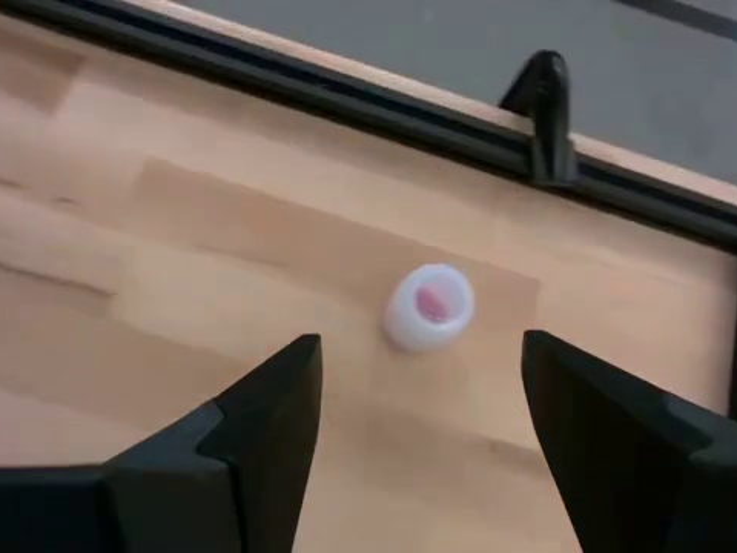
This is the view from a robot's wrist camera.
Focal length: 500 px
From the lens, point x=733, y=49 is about 1341mm away.
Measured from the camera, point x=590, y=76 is 1279mm away.
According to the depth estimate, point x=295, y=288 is 264mm from the camera.
